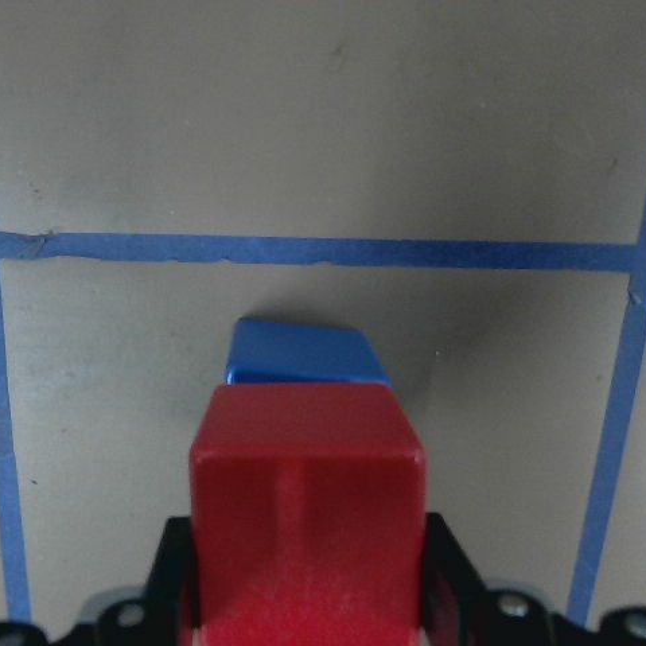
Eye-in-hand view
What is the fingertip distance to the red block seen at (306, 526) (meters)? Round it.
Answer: About 0.03 meters straight-line.
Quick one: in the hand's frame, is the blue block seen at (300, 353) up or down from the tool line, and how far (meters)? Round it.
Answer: Go 0.04 meters up.
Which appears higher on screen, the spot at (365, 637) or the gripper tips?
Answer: The gripper tips are higher in the image.
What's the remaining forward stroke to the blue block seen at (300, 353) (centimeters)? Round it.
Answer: Around 5 centimeters to go.
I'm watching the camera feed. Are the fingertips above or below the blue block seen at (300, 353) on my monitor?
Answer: In the photo, the fingertips are below the blue block seen at (300, 353).
